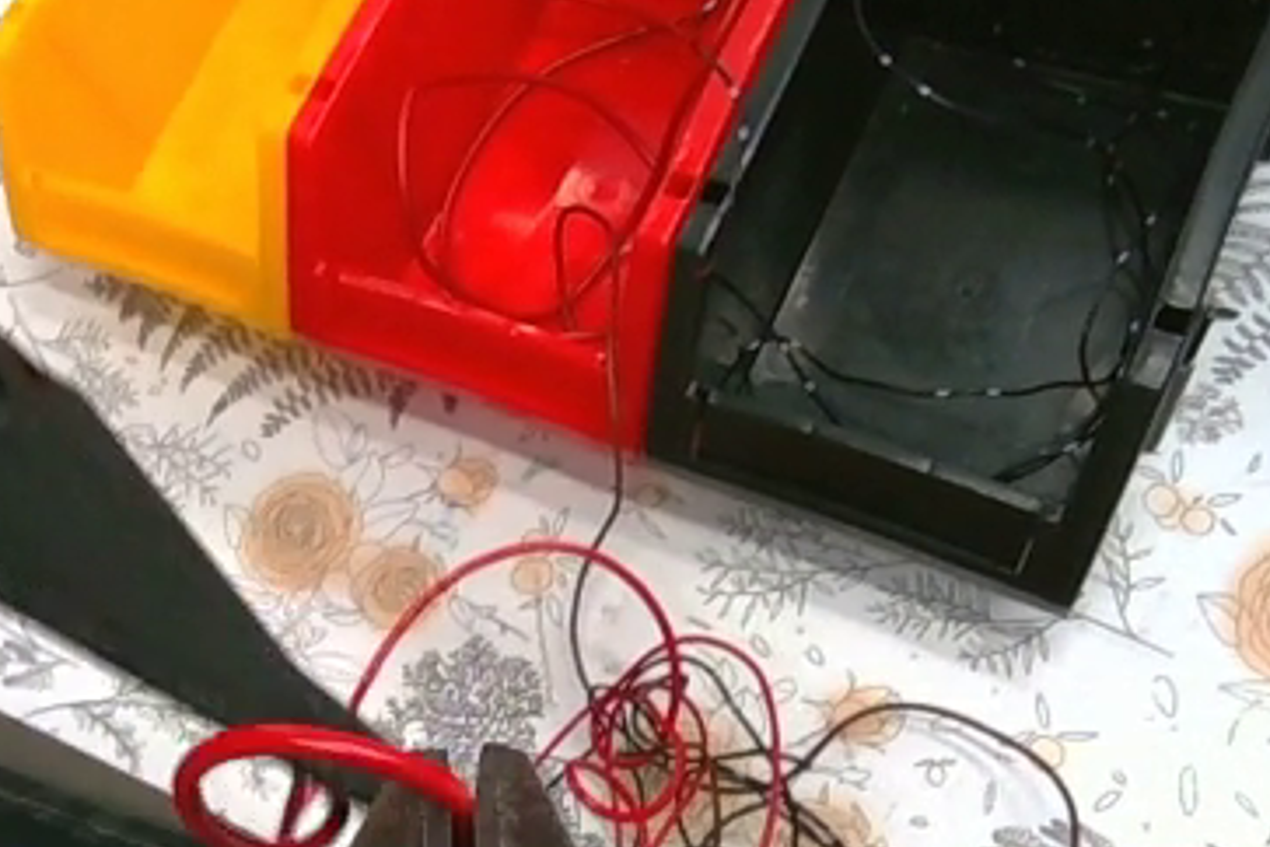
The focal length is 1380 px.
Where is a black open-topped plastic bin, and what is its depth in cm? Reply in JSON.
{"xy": [1012, 117], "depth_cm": 40.8}
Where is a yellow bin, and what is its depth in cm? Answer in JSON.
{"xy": [180, 15], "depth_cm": 49.0}
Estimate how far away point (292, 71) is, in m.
0.396
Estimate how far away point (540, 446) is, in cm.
42.6
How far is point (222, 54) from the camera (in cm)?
50.7
